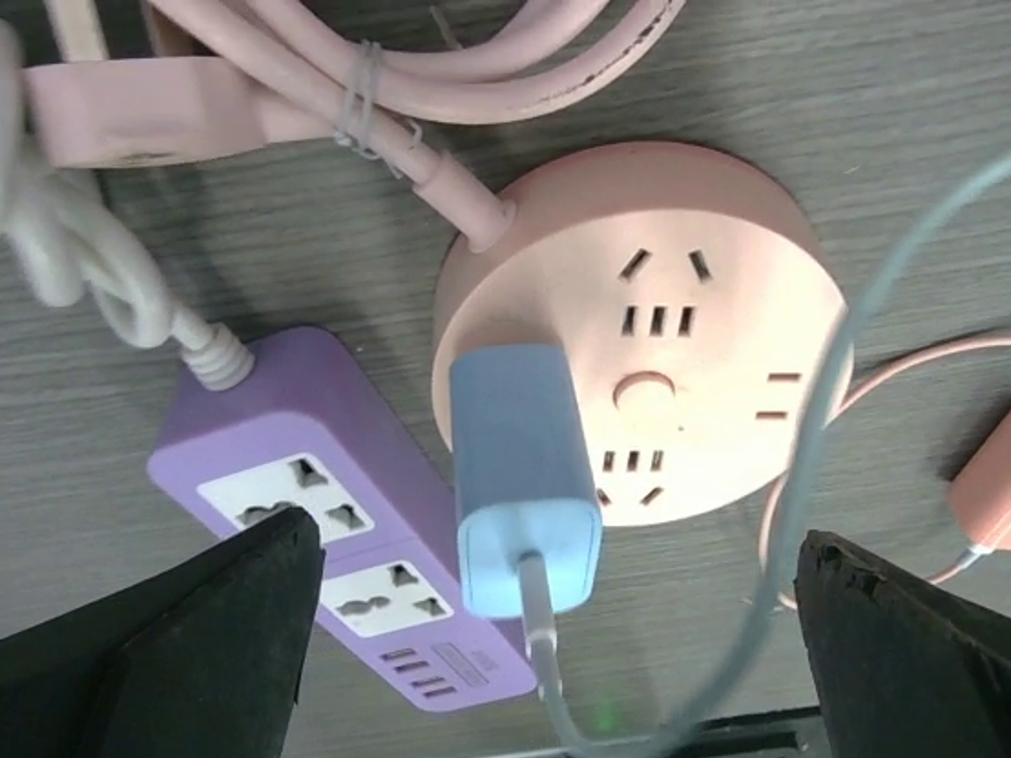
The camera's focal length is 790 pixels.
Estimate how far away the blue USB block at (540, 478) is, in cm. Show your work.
Actual size ≈ 2.5 cm
Opposite edges: (456, 484), (591, 476)
Apparent size = √((591 - 456)² + (484 - 476)²) = 135 px
Distance = focal length × actual size / apparent size = 790 × 2.5 / 135 = 14.6 cm
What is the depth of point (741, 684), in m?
0.370
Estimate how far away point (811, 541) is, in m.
0.137
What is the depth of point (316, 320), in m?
0.201
